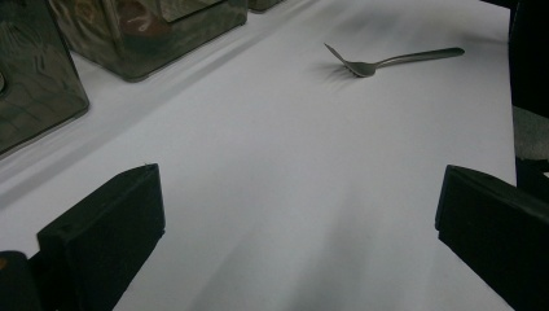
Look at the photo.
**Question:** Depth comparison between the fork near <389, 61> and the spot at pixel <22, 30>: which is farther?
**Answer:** The fork near <389, 61>, by depth.

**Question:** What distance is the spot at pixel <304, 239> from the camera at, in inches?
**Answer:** Roughly 5.6 inches.

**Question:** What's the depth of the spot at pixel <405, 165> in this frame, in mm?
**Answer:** Roughly 186 millimeters from the viewpoint.

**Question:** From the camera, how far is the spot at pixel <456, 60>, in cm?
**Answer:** The depth is 29.7 centimeters.

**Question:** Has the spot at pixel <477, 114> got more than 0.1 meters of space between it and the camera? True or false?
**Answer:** True.

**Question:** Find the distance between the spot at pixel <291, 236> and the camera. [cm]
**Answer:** Roughly 14.3 centimeters.

